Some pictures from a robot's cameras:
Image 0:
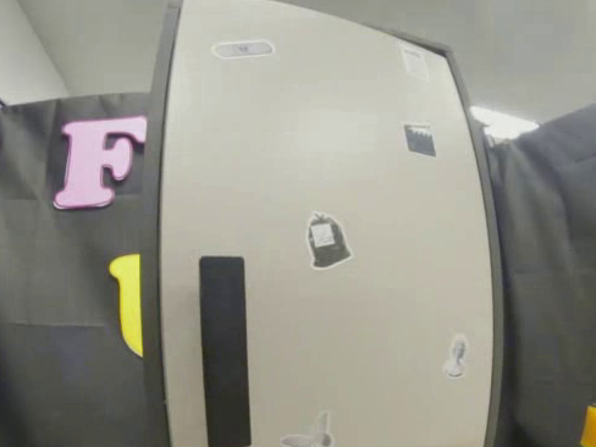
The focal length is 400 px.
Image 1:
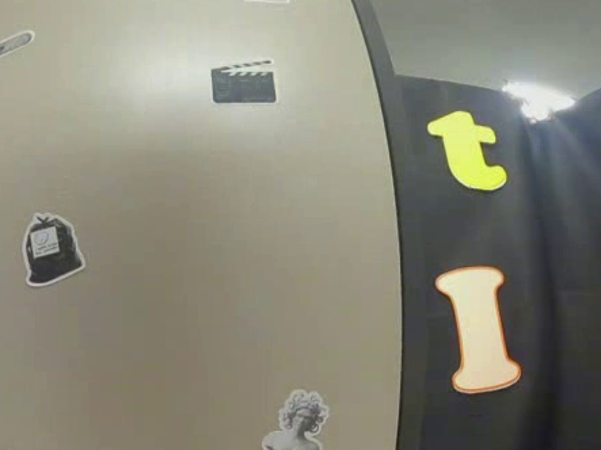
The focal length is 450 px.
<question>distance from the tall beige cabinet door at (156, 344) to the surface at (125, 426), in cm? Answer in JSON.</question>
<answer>{"answer_cm": 6.0}</answer>
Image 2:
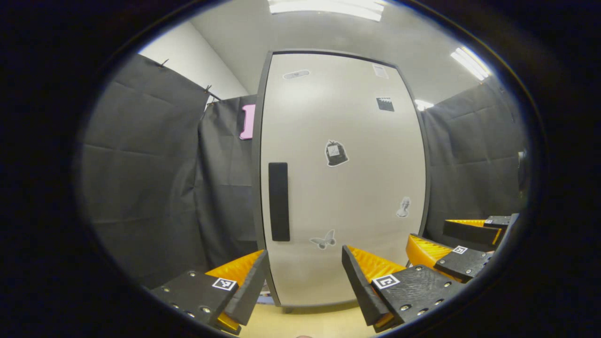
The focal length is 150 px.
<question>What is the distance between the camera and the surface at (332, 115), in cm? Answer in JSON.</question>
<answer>{"answer_cm": 28.9}</answer>
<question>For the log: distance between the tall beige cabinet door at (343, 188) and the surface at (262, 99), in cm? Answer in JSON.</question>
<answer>{"answer_cm": 27.2}</answer>
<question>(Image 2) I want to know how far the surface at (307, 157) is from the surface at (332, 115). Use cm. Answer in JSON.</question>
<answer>{"answer_cm": 11.3}</answer>
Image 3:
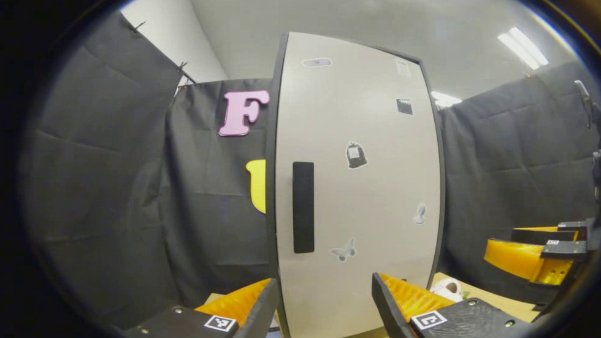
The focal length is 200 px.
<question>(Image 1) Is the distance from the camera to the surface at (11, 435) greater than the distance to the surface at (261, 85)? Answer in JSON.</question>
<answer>{"answer": false}</answer>
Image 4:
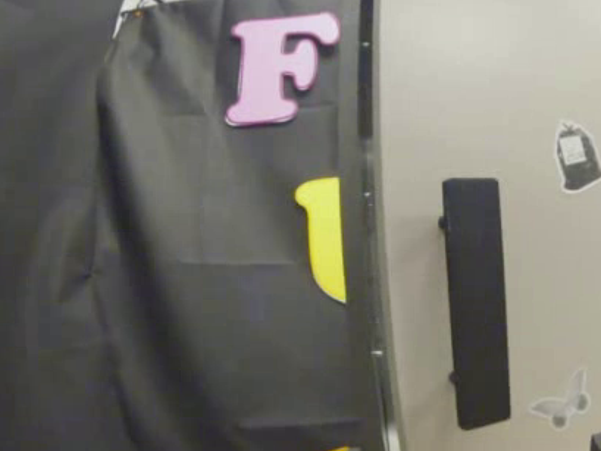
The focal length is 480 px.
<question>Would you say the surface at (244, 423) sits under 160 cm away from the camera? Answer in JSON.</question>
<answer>{"answer": true}</answer>
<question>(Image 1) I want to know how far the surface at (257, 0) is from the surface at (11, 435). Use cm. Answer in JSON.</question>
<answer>{"answer_cm": 41.5}</answer>
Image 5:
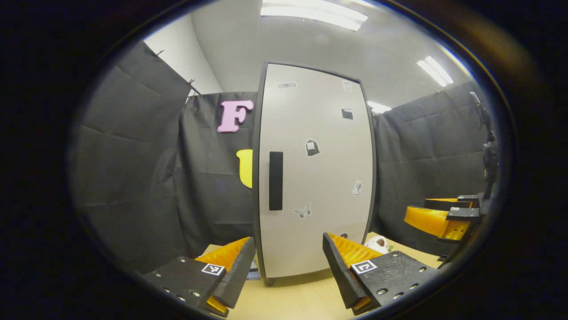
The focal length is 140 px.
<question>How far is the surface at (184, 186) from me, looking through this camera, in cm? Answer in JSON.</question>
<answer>{"answer_cm": 96.6}</answer>
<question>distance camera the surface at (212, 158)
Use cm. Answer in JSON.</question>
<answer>{"answer_cm": 106.3}</answer>
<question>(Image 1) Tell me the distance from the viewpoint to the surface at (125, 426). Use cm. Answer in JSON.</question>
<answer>{"answer_cm": 21.2}</answer>
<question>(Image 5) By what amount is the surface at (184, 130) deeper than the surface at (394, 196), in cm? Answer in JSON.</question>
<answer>{"answer_cm": 15.0}</answer>
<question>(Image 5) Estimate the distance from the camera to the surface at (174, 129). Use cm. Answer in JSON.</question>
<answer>{"answer_cm": 100.1}</answer>
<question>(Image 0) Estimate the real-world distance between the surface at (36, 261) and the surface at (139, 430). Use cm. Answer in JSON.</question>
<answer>{"answer_cm": 65.6}</answer>
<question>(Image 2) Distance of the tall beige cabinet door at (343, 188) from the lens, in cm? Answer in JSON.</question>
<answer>{"answer_cm": 27.8}</answer>
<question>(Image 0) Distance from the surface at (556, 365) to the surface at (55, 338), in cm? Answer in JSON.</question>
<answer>{"answer_cm": 148.9}</answer>
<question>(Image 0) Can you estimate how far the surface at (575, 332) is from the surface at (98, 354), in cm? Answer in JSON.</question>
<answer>{"answer_cm": 140.3}</answer>
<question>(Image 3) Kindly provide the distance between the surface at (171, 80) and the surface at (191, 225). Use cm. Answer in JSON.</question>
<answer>{"answer_cm": 123.6}</answer>
